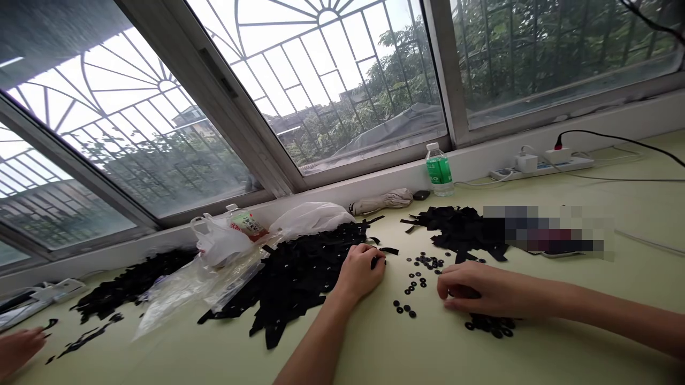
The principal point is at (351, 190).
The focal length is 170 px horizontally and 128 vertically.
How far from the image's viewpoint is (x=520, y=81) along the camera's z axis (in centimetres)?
105.3

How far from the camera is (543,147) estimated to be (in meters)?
0.514

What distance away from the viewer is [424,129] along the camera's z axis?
77.5 cm

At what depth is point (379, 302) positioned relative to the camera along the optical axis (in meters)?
0.282

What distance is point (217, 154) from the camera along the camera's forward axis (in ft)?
23.379

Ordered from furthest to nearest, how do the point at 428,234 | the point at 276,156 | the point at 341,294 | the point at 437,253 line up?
the point at 276,156
the point at 428,234
the point at 437,253
the point at 341,294

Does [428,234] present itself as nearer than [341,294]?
No

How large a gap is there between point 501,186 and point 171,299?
1.025 m

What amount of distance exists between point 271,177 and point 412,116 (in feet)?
2.373

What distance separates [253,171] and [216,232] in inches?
12.67

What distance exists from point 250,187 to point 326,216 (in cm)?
48.5

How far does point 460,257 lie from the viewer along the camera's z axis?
0.325 metres

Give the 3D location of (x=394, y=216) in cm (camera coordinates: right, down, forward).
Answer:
(13.5, 11.0, 54.1)

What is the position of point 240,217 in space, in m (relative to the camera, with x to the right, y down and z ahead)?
(-0.391, 0.127, 0.603)

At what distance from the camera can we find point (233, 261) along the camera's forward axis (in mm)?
509

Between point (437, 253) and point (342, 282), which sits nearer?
point (342, 282)

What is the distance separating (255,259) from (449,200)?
629 millimetres

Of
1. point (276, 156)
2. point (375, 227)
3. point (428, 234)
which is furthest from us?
point (276, 156)

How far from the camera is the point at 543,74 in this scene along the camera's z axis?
3.256 ft

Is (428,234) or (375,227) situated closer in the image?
(428,234)

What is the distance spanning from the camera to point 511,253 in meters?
0.303

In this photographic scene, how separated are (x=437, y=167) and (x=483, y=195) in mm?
176

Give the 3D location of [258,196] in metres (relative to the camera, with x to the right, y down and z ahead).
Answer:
(-0.431, 0.037, 0.791)
